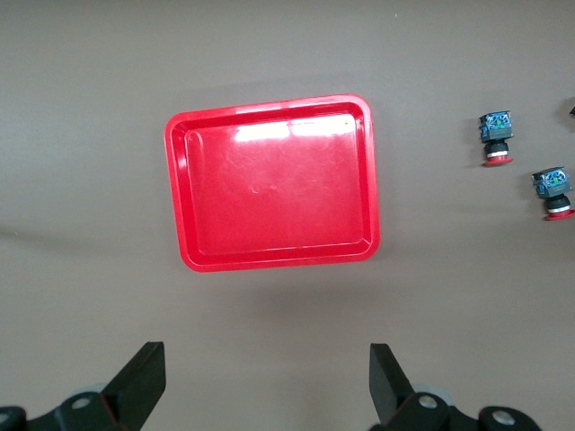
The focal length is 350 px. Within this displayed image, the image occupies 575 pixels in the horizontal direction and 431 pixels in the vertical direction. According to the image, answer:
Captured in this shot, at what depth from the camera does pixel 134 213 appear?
2.018 ft

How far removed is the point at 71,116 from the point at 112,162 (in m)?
0.107

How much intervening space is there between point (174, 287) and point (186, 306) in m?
0.040

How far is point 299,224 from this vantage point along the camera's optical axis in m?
0.593

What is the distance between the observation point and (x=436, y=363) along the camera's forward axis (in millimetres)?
608

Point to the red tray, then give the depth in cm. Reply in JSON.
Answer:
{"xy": [269, 193], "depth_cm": 58.9}

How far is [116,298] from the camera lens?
641 millimetres

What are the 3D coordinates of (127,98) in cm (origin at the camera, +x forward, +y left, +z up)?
(58.8, 27.8, 20.6)

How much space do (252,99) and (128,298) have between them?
1.386ft

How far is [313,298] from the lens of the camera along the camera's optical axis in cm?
61.0

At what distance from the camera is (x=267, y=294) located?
0.616m

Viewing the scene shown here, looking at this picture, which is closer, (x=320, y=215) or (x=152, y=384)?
(x=152, y=384)

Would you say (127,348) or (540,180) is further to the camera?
(127,348)

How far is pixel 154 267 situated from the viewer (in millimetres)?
626

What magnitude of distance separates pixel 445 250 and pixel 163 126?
51.8cm

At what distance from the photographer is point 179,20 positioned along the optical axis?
564 mm

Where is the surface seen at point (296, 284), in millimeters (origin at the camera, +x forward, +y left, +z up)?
(609, -10, -113)
